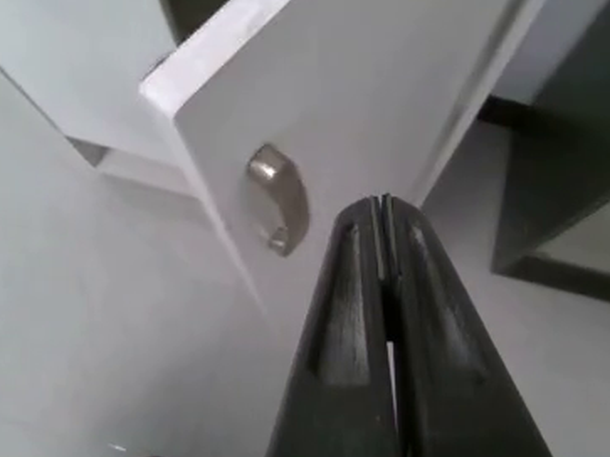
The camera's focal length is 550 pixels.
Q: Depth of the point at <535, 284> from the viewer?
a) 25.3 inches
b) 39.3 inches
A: b)
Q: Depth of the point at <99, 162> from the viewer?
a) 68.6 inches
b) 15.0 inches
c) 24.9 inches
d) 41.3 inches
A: d)
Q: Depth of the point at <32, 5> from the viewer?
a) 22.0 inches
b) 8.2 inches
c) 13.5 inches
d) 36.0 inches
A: a)
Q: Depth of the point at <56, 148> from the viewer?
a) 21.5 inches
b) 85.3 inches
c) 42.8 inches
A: c)
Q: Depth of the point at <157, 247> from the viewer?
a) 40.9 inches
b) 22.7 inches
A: a)
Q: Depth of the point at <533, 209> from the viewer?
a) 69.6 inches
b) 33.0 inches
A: b)
